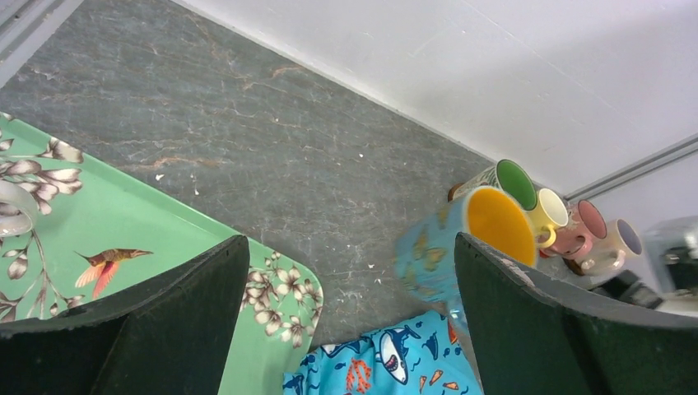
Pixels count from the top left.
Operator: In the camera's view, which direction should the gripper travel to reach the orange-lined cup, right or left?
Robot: right
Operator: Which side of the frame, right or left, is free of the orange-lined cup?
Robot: left
